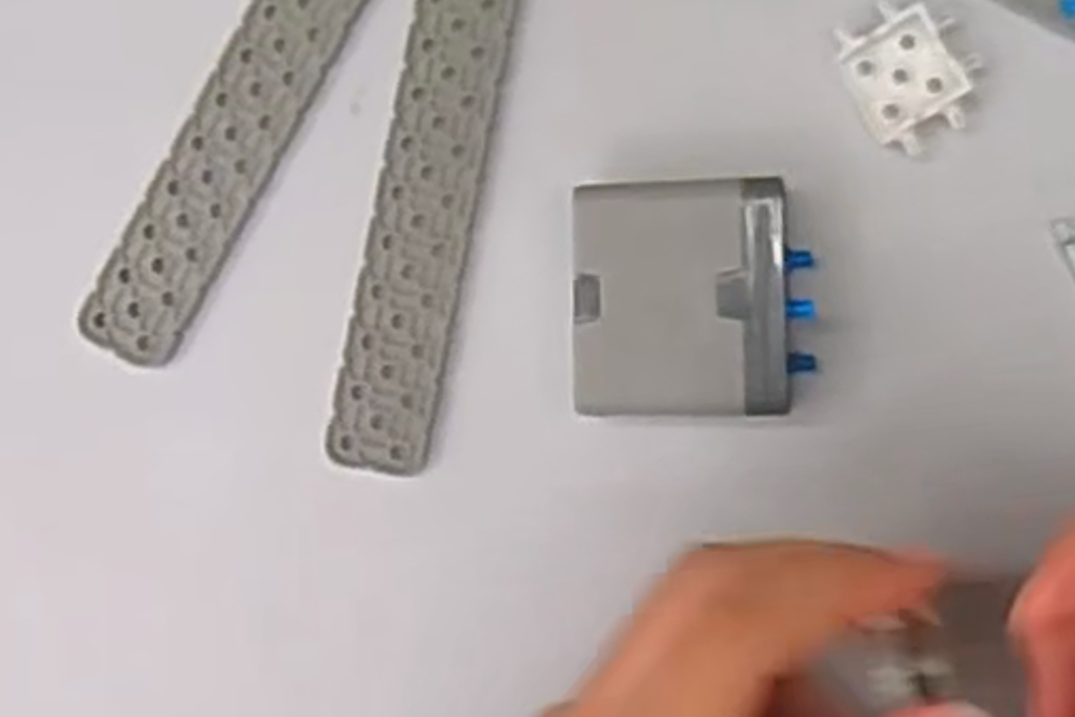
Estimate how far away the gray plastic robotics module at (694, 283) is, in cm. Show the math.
Edges: (571, 315), (818, 315)
Physical size ≈ 5.9 cm
Apparent size = 818 - 571 = 247 px
Focal length ≈ 1420 px
Depth = focal length · physical size / apparent size = 1420 · 5.9 / 247 = 33.9 cm
